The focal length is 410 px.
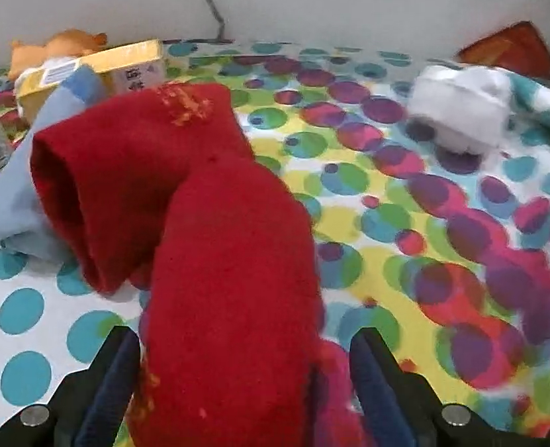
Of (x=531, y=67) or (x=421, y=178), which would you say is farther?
(x=531, y=67)

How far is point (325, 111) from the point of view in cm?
24.9

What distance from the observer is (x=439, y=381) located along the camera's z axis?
132mm

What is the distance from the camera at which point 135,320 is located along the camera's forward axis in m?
0.152

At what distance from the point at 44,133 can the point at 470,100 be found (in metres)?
0.194

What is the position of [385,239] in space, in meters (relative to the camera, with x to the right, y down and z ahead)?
(0.050, 0.007, 0.179)

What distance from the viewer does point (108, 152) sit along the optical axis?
0.436ft

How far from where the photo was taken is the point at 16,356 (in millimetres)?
138

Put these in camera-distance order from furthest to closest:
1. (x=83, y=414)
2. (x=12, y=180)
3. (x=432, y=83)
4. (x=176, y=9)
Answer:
(x=176, y=9), (x=432, y=83), (x=12, y=180), (x=83, y=414)

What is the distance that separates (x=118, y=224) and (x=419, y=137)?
177 millimetres

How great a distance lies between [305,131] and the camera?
23.4 cm

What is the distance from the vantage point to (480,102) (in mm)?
184

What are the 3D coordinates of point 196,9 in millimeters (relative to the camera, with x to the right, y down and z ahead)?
(-64, -184, 311)

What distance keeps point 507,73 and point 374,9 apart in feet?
0.416

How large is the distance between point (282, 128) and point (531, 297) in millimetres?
164

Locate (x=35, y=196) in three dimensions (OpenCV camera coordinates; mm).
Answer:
(-99, -12, 149)

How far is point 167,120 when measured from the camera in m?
0.157

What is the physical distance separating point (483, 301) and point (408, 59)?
0.223 meters

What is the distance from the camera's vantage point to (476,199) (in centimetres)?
19.5

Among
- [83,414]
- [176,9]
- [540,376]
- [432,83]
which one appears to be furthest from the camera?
[176,9]

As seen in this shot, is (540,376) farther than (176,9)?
No

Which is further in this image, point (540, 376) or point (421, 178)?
point (421, 178)

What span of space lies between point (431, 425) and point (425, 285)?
0.093 meters
